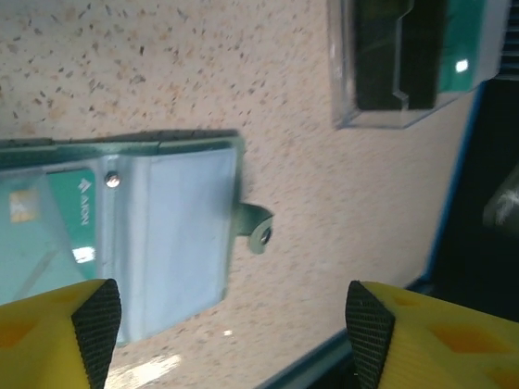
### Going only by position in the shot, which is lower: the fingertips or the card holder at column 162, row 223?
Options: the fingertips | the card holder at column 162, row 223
the fingertips

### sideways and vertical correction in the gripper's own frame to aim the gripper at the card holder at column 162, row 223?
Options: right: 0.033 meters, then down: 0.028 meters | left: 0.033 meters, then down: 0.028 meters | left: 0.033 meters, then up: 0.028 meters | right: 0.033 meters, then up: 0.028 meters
left: 0.033 meters, then down: 0.028 meters

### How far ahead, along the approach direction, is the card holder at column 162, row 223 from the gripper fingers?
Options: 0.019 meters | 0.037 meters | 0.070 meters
0.070 meters

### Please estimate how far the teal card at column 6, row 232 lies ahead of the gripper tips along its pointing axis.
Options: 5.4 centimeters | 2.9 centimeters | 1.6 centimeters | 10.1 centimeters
2.9 centimeters

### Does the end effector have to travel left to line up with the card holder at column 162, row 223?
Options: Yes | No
Yes

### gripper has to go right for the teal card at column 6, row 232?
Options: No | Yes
No

